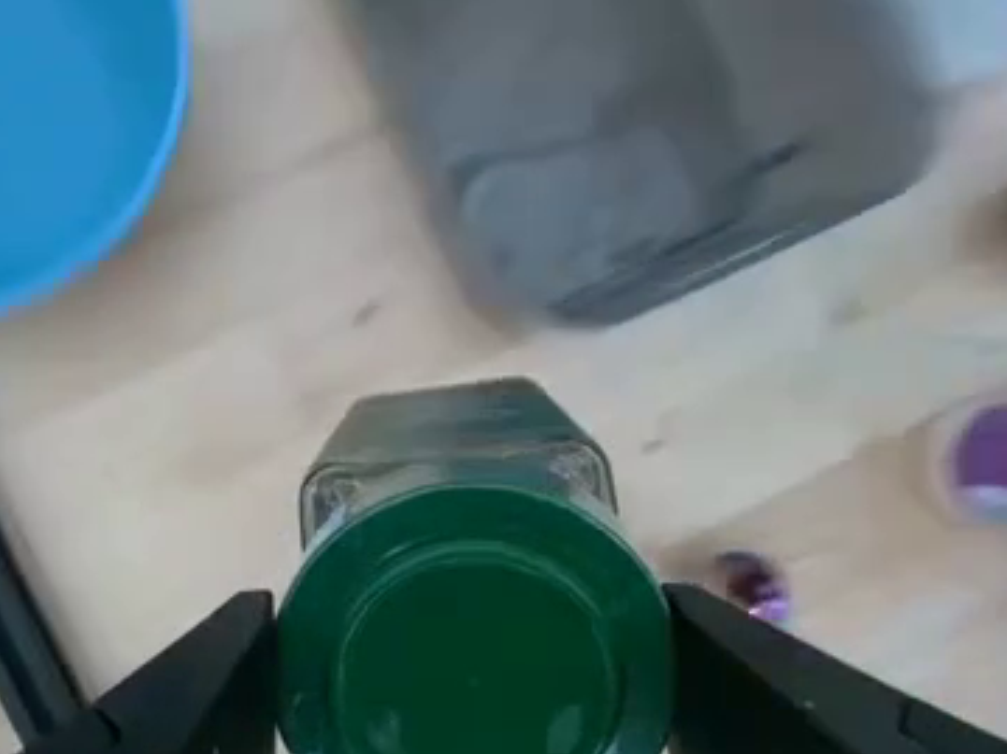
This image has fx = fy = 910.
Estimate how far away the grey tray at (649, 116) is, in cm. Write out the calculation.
True span ≈ 20.3 cm
Edge pixels: (399, 137), (929, 137)
Span in the image = 929 - 399 = 530 px
Distance = focal length * true span / span in the image = 910 * 20.3 / 530 = 34.9 cm
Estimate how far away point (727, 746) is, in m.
0.09
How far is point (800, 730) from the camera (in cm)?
7.3
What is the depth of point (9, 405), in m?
0.31
